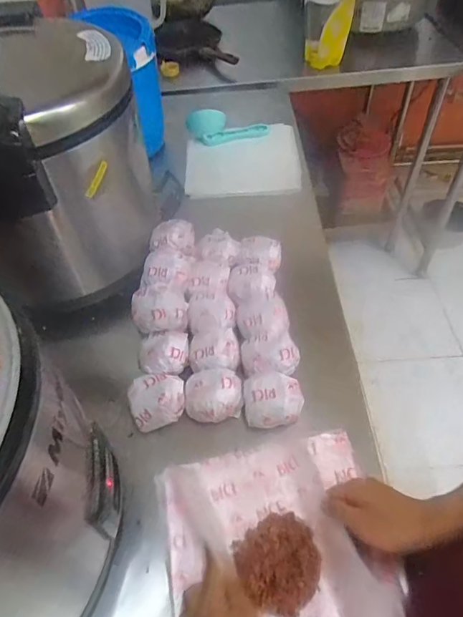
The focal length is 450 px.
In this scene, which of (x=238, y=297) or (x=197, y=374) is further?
(x=238, y=297)

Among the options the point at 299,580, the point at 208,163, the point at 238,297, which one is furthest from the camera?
the point at 208,163

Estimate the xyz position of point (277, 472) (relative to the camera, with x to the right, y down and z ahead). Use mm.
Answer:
(60, 217, 592)

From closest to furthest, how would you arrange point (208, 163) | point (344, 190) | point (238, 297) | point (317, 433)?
1. point (317, 433)
2. point (238, 297)
3. point (208, 163)
4. point (344, 190)

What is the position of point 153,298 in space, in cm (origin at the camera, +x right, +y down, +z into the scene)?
(-11.6, -1.4, 66.4)

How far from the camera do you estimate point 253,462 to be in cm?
60.4

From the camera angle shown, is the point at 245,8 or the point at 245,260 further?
the point at 245,8

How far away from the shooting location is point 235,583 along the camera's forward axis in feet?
1.47

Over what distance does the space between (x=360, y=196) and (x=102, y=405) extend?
1.69m

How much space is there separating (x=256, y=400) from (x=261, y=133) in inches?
29.56

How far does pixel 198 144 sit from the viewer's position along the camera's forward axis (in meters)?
1.13

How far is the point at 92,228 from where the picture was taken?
0.74 metres

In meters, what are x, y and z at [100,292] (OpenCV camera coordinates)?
(-0.232, -0.029, 0.793)

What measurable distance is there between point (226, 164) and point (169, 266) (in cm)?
54.1

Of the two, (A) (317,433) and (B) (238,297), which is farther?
(B) (238,297)

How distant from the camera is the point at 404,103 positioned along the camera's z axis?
1.56 metres

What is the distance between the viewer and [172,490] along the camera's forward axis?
0.58 metres

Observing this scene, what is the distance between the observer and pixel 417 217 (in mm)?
1967

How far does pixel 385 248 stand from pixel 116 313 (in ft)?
4.94

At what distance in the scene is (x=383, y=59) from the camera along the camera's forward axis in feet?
4.64

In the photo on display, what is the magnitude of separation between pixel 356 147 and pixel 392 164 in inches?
8.81

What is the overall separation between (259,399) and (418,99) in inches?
56.94

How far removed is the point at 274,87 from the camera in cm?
127.6
